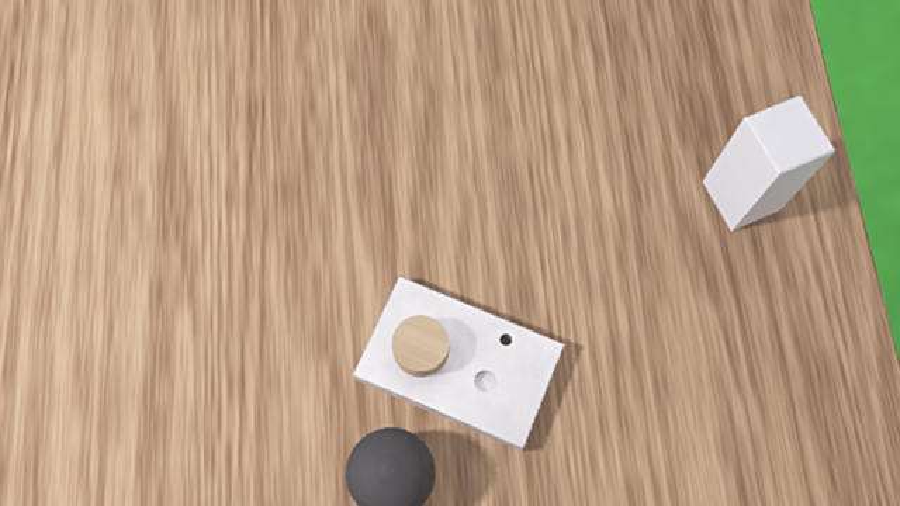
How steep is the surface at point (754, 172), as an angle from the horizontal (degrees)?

90

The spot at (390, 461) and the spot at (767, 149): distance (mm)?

194

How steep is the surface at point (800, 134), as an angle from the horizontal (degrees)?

0

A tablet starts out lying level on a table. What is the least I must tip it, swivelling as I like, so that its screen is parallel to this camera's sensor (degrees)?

19

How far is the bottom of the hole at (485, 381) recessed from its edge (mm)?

4

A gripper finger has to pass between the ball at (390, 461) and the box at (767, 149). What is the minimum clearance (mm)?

172

